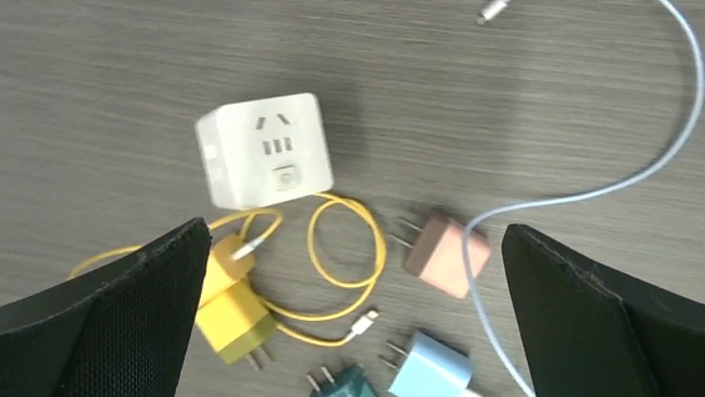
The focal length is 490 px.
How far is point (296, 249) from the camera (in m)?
0.348
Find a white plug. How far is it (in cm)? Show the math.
Pixel: (263, 149)
Edge pixels: (204, 163), (325, 140)
Apparent size = sqrt((325 - 204)^2 + (163 - 140)^2) = 123 px
Actual size: about 7.1 cm
Depth = focal length * actual size / apparent size = 490 * 7.1 / 123 = 28.3 cm
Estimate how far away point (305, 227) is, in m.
0.346
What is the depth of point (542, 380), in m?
0.121
